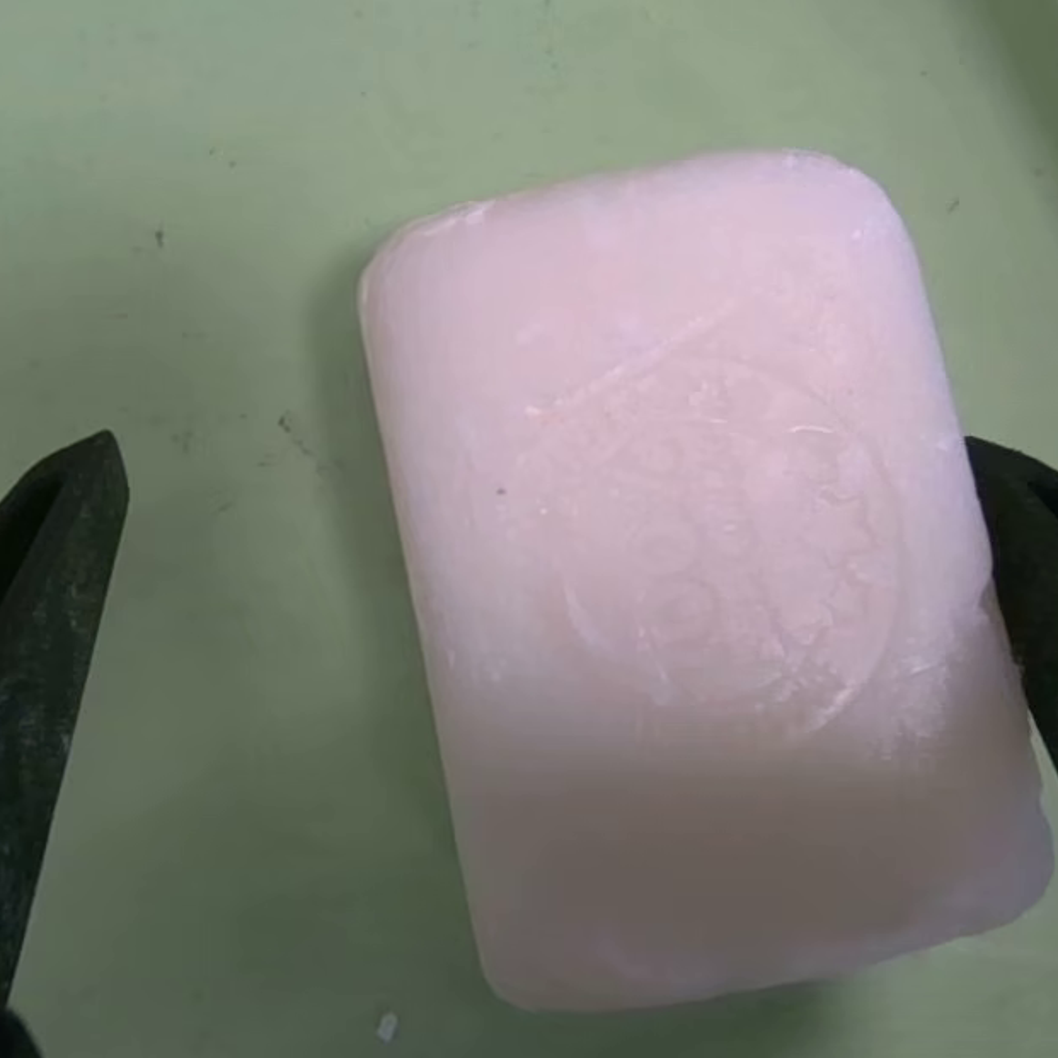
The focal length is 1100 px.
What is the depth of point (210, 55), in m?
0.152
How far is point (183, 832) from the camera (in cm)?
13.9
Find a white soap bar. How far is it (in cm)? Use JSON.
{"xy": [731, 716], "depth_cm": 10.9}
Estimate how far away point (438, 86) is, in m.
0.149
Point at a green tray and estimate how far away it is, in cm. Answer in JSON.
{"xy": [50, 123], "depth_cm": 15.2}
